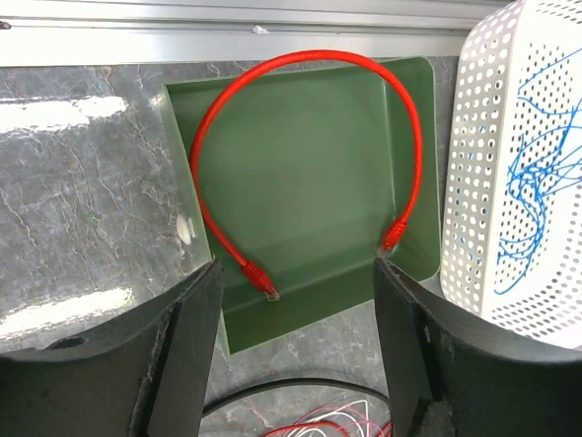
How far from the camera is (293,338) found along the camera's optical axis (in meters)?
0.362

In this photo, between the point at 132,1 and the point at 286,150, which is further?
the point at 286,150

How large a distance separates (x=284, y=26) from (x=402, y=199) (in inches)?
7.13

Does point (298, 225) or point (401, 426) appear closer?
point (401, 426)

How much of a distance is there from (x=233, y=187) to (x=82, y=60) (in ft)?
0.432

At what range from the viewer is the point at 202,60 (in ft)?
0.926

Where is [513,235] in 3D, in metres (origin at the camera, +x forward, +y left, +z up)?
(0.446, -0.262, -0.020)

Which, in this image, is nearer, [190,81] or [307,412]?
[190,81]

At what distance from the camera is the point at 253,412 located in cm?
36.2

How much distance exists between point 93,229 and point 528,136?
43.8 cm

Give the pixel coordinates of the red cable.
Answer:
(306, 58)

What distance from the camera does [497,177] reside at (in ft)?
0.995

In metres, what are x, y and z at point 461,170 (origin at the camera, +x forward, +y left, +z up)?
(0.359, -0.160, 0.046)

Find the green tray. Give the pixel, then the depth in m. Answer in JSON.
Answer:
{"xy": [311, 162], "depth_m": 0.329}

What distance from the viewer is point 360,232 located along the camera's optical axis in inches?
14.30

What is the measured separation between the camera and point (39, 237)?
0.264 meters

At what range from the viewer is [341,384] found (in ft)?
1.262

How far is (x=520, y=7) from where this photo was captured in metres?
0.290

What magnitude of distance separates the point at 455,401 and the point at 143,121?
264 millimetres
